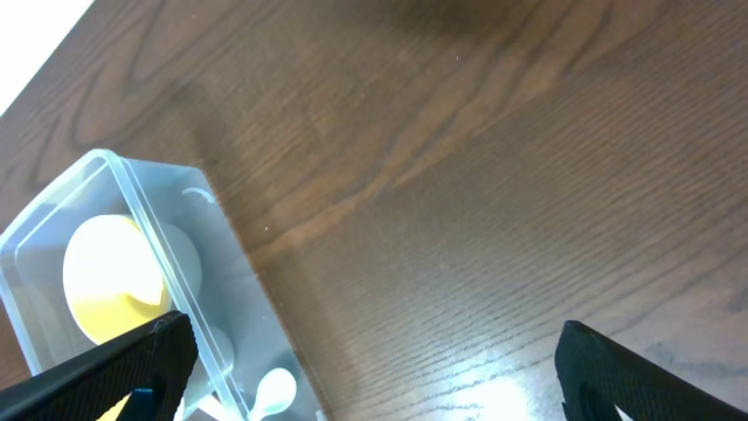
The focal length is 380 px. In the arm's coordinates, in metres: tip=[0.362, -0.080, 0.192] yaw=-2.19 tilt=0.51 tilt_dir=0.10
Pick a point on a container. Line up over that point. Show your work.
Container: pixel (175, 193)
Spot straight below the gripper: (464, 242)
Gap right in the image ≈ -0.261 m
Gap up in the image ≈ 0.034 m
Image right, in the arm's axes = (cos(yaw), sin(yaw)) = (cos(-2.19), sin(-2.19)) = (-0.580, -0.814)
Image up, in the arm's axes = (-sin(yaw), cos(yaw)) = (0.814, -0.580)
Move = gap right · image right + gap up · image up = -0.261 · (-0.580, -0.814) + 0.034 · (0.814, -0.580) = (0.179, 0.193) m
New position = tip + move = (0.362, -0.080) + (0.179, 0.193) = (0.541, 0.113) m
Distance to move = √(0.179² + 0.193²) = 0.263 m
Lined up before moving (within 0.02 m)? 0.263 ≥ 0.02, so no
